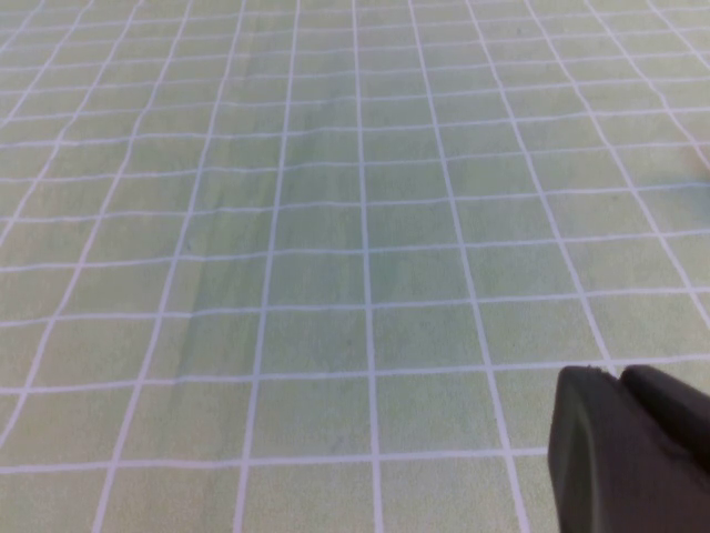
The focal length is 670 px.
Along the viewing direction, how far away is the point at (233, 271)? around 0.358 m
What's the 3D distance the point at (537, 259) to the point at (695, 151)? around 0.163 m
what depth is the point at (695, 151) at around 0.444 m
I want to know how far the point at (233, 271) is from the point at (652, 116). around 0.324 m
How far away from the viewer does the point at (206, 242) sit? around 0.375 m
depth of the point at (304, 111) around 0.486 m
